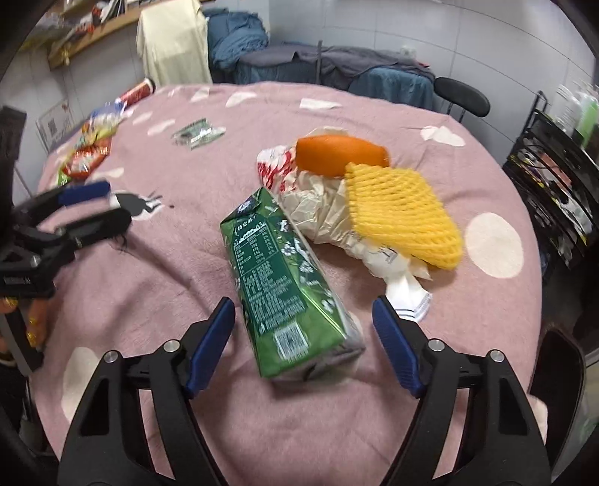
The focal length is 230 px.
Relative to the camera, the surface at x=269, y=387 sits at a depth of 10 centimeters.
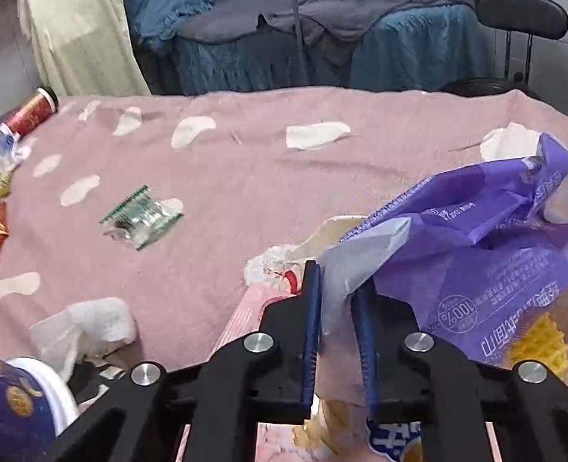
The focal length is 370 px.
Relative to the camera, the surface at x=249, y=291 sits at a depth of 19 centimeters.
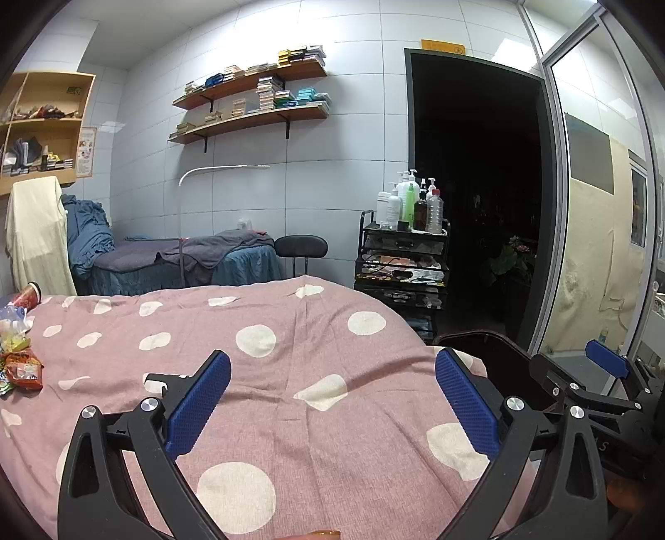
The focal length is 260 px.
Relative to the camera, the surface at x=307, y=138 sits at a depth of 138 centimeters.
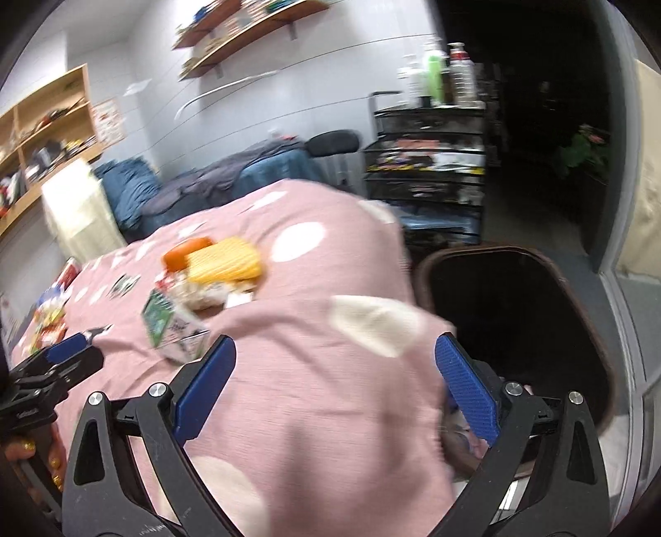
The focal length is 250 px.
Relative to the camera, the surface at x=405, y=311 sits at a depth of 18 centimeters.
